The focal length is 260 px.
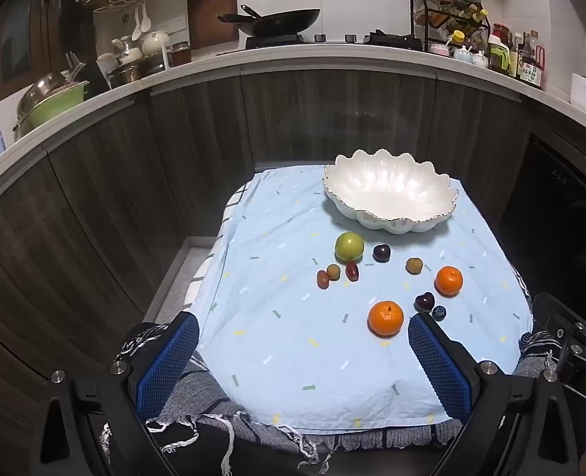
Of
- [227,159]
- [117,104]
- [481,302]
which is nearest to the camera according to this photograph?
[481,302]

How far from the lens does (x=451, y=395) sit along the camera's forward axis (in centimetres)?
6.0

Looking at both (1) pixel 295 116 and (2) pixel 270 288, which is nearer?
(2) pixel 270 288

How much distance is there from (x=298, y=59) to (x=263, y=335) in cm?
70.2

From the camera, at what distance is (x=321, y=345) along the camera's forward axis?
306 mm

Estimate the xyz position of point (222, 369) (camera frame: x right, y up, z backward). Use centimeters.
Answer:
(-9.1, -16.7, -28.8)

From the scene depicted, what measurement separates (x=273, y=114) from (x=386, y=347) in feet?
2.327

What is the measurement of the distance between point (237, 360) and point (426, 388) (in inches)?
9.49

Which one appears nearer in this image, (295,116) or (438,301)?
(438,301)

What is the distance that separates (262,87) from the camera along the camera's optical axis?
674 millimetres

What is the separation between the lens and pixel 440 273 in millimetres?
344

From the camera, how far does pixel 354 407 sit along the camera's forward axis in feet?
0.792

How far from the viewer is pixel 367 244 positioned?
44.5 centimetres

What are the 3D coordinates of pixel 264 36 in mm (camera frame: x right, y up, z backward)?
(-118, 766, -747)

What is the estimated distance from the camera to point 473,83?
21.14 inches

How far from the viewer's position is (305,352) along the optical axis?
301 mm

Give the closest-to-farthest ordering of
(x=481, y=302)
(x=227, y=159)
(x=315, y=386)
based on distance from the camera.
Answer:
1. (x=315, y=386)
2. (x=481, y=302)
3. (x=227, y=159)

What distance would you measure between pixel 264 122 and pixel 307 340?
67.3cm

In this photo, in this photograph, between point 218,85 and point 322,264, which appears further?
point 218,85

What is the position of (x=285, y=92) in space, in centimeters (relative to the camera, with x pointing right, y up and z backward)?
(-2.5, 43.7, -67.7)

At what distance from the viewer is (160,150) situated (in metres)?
0.845

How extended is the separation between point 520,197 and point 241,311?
3.265ft

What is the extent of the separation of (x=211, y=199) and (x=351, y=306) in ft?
2.599
